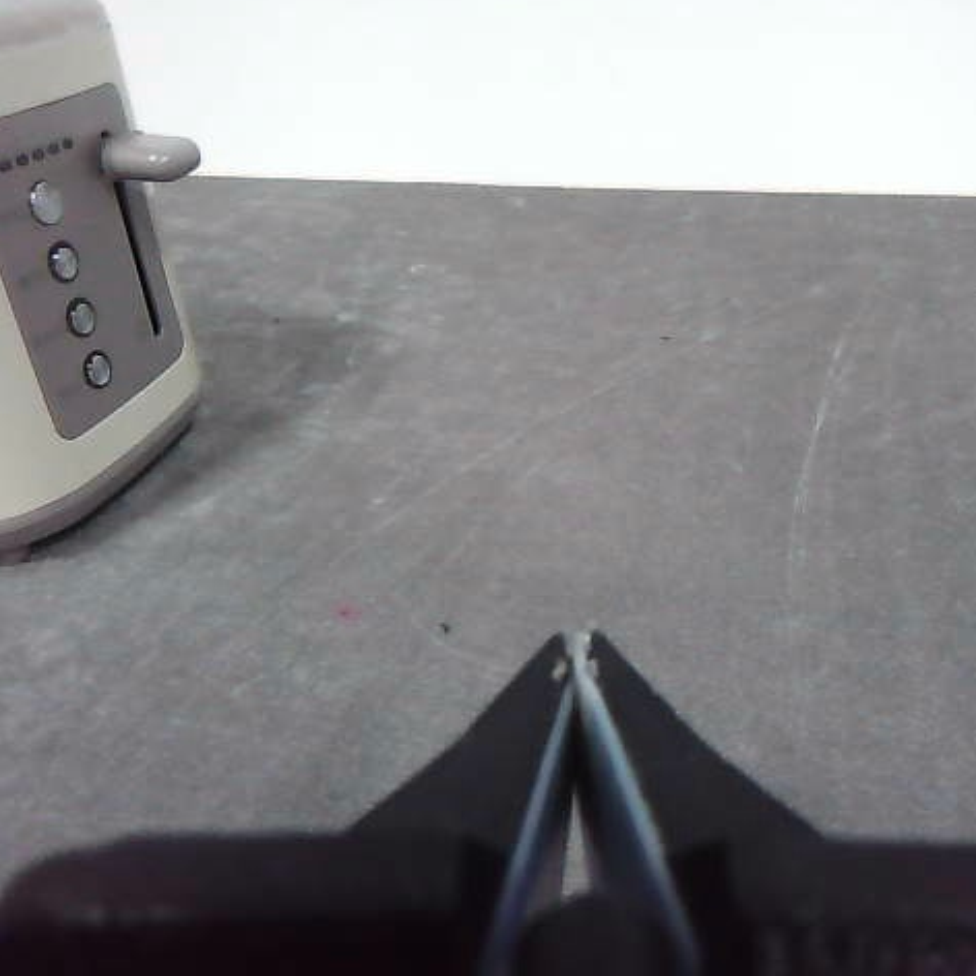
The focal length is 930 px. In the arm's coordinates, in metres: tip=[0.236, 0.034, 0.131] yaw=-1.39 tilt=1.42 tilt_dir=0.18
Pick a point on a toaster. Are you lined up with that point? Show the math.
Toaster: pixel (23, 292)
Where the gripper would land, going straight down: below the picture
Error right in the picture ≈ -0.186 m
Error up in the picture ≈ 0.210 m
Picture right, in the arm's axes = (cos(yaw), sin(yaw)) = (cos(-1.39), sin(-1.39)) = (0.180, -0.984)
Picture up, in the arm's axes = (-sin(yaw), cos(yaw)) = (0.984, 0.180)
Move = error right × picture right + error up × picture up = -0.186 × (0.180, -0.984) + 0.210 × (0.984, 0.180) = (0.173, 0.221) m
New position = tip + move = (0.236, 0.034) + (0.173, 0.221) = (0.409, 0.255) m
Length of the move = √(0.173² + 0.221²) = 0.281 m
Lined up (within 0.02 m)? 0.281 ≥ 0.02, so no
